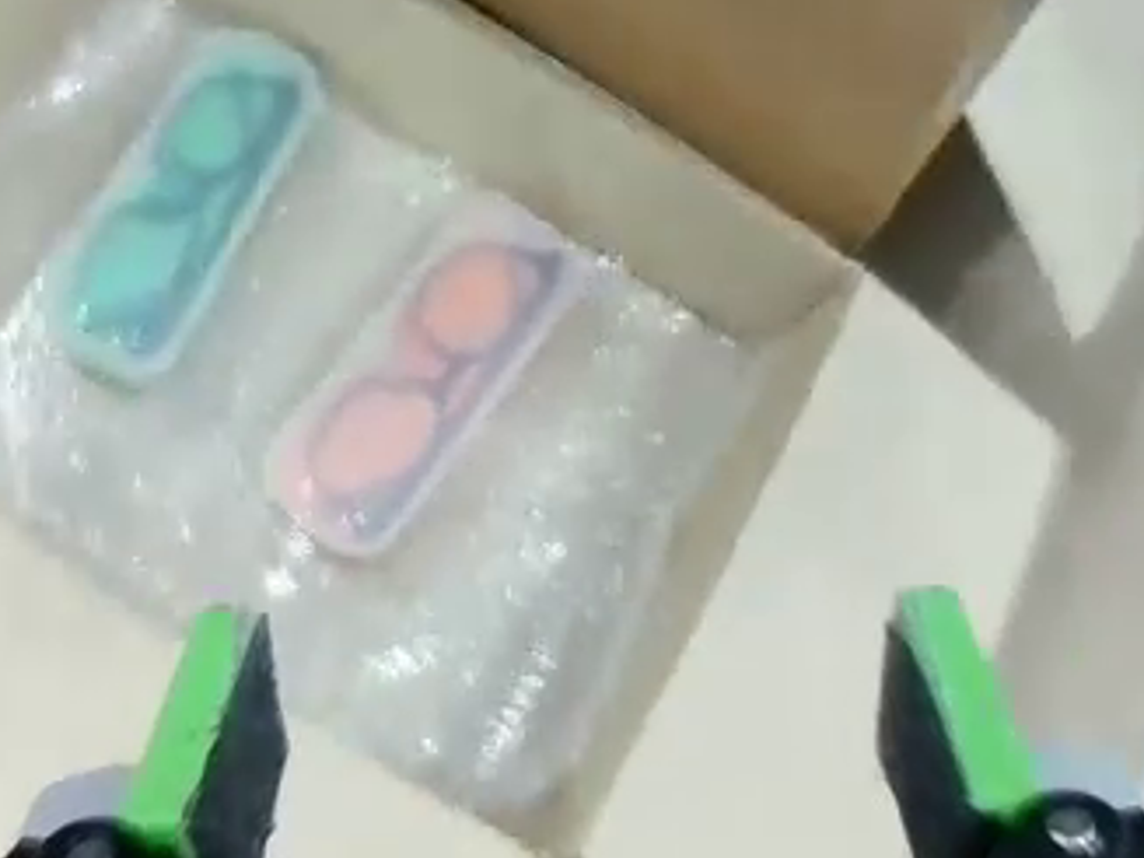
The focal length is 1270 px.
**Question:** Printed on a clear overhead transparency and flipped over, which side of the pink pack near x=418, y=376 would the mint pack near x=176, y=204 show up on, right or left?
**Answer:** right

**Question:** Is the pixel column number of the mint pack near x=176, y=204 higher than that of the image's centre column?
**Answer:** no

